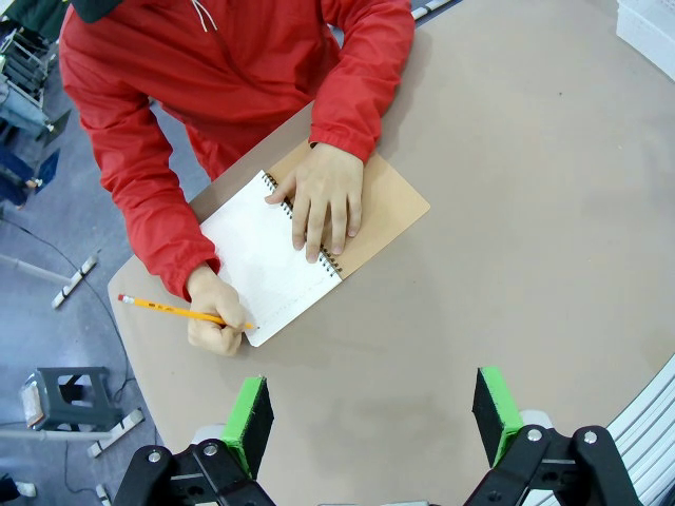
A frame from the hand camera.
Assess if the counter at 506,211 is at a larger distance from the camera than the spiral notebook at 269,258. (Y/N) N
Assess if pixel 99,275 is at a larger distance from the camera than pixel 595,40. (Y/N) Y
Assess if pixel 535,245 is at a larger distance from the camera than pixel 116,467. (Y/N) N
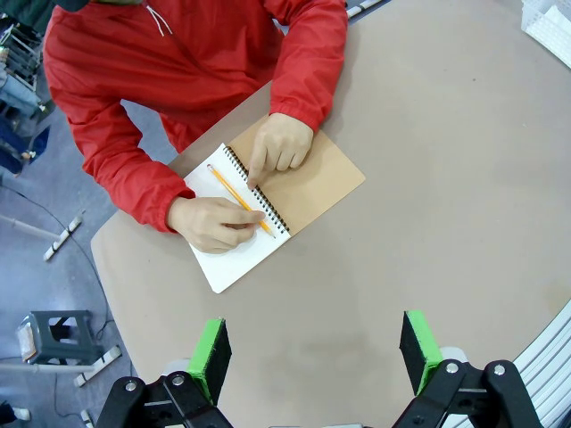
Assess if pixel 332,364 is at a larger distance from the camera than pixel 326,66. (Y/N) N
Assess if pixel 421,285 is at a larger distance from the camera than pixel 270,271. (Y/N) N
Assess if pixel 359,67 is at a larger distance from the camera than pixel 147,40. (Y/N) Y
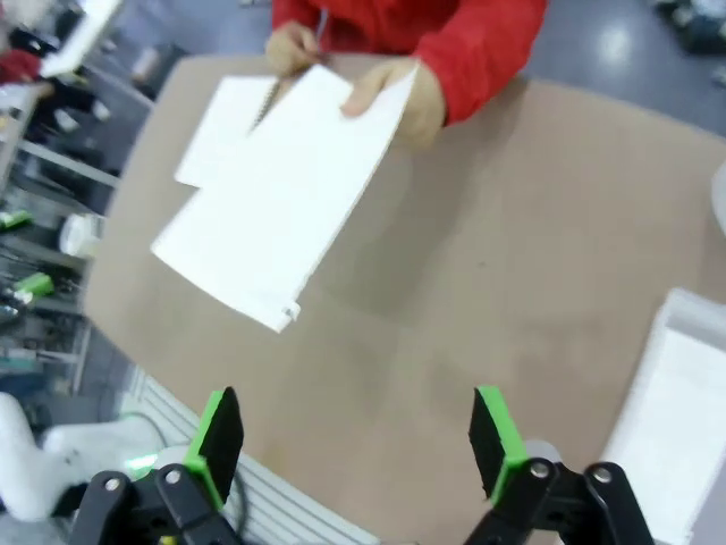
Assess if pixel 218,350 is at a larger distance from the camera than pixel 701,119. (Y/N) N
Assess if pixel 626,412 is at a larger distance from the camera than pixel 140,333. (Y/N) N
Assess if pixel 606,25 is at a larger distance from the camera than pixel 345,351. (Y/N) Y
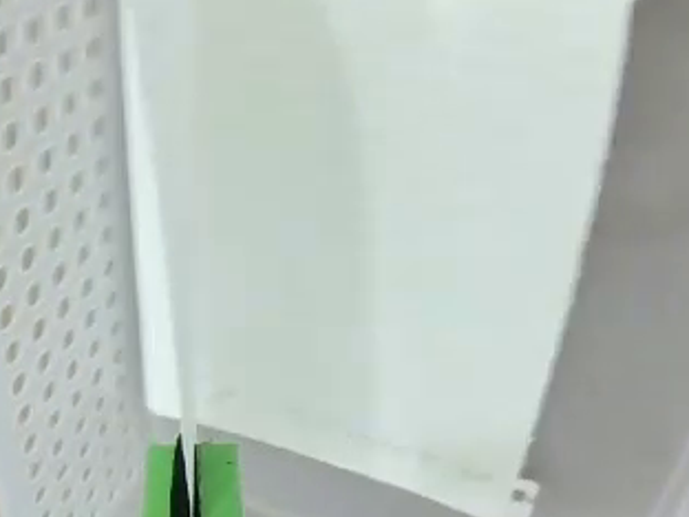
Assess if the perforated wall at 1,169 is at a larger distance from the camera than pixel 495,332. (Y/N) N
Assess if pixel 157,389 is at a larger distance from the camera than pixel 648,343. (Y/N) Y
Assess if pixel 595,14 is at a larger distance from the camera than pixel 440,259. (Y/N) N
